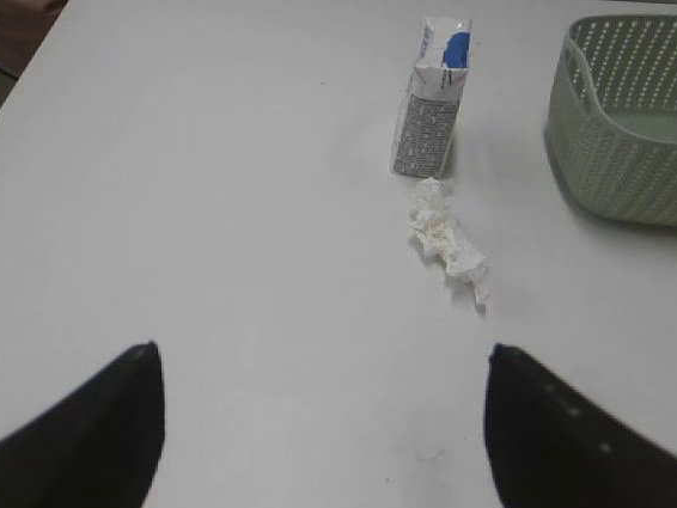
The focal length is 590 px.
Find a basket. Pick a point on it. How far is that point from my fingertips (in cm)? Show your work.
Where the fingertips would meet: pixel (325, 390), depth ~ 12.0 cm
Basket: pixel (628, 164), depth ~ 39.1 cm
Forward = object depth - fingertip depth = 39.1 - 12.0 = 27.1 cm
Right of the fingertips ~ 20.5 cm
Down from the fingertips ~ -7.7 cm
Total distance = sqrt(forward**2 + right**2 + down**2) = sqrt(27.1**2 + 20.5**2 + (-7.7)**2) = 34.8 cm
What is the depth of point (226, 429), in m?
0.343
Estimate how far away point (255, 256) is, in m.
0.422
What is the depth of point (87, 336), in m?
0.379
